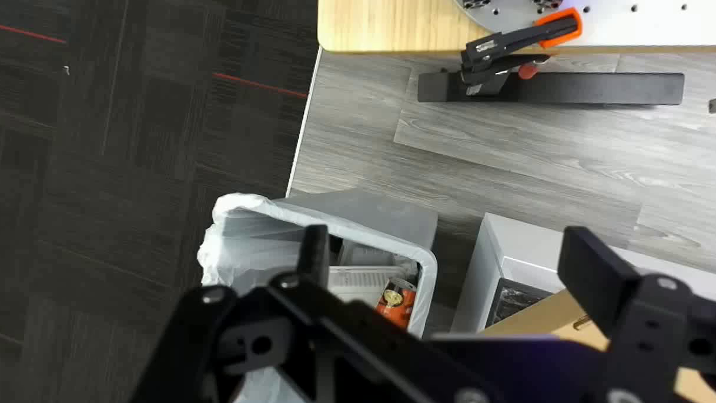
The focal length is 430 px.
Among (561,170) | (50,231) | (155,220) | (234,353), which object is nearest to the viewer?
(234,353)

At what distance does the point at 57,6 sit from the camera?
1.60 metres

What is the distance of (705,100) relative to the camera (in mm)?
1161

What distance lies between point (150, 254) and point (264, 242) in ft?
3.32

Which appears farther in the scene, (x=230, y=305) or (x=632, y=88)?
(x=632, y=88)

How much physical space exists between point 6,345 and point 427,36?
2.21 metres

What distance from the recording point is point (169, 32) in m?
1.51

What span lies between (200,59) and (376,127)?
0.67 meters

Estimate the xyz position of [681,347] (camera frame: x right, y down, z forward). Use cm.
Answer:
(6.4, 2.9, 8.5)

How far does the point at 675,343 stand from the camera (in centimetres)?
8.6

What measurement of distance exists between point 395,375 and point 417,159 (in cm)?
130.4

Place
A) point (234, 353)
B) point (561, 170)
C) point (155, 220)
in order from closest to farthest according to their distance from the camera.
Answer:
point (234, 353)
point (561, 170)
point (155, 220)

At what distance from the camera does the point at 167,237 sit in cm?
161.1

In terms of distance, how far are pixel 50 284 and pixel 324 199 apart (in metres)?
1.43

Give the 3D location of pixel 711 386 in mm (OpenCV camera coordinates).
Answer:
(95, 49, 114)

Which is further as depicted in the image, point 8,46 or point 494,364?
point 8,46

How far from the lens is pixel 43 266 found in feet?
5.80

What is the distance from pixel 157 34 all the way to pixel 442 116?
3.397ft

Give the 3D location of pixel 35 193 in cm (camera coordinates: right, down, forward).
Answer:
(-127.7, -3.3, 173.2)

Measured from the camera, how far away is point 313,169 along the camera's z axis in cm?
144.9

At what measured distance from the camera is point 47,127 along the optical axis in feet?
5.50

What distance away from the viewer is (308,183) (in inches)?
57.43

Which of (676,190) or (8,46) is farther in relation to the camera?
(8,46)
